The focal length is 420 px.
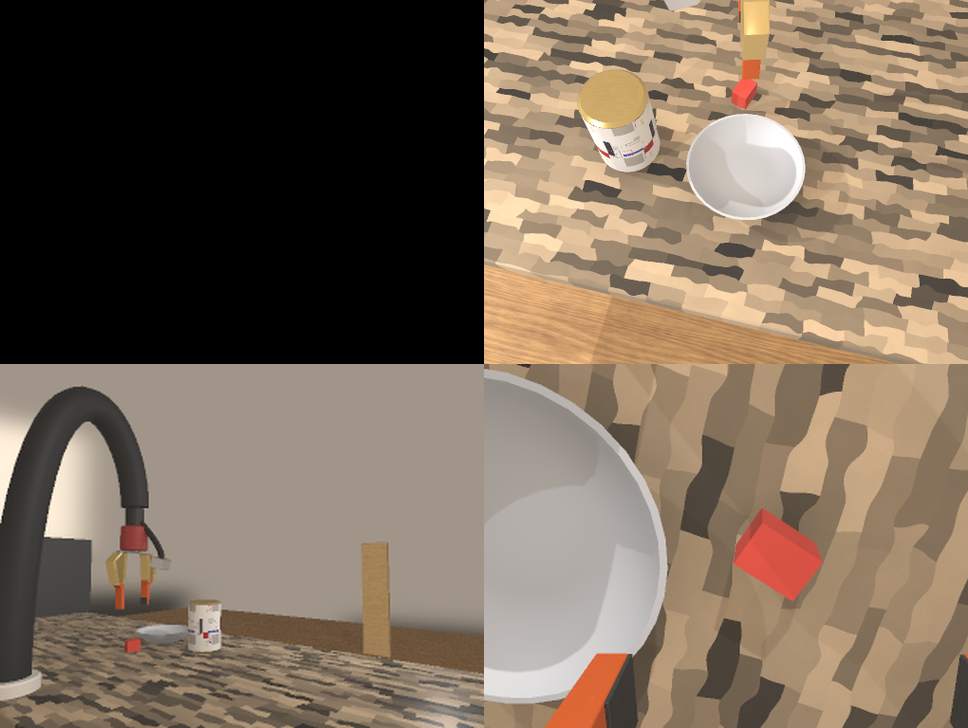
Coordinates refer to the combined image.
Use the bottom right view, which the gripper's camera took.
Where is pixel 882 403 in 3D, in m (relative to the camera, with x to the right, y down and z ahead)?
(0.064, -0.059, 0.168)

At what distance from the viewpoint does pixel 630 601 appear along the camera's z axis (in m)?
0.189

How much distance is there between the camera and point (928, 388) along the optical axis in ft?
0.541

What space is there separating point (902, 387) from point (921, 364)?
0.011 meters

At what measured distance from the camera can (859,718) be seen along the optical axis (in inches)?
8.66

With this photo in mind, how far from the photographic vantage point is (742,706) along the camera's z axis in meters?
0.222

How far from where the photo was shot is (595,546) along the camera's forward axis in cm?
19.4

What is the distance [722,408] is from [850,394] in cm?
5.3

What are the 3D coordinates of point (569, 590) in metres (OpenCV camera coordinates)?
(-0.072, 0.021, 0.202)

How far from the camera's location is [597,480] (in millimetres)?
181

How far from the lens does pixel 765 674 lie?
0.215m

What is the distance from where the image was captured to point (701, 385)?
0.171 metres

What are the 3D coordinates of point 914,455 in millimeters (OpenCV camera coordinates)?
(80, -39, 174)

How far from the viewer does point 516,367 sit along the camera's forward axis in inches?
6.87
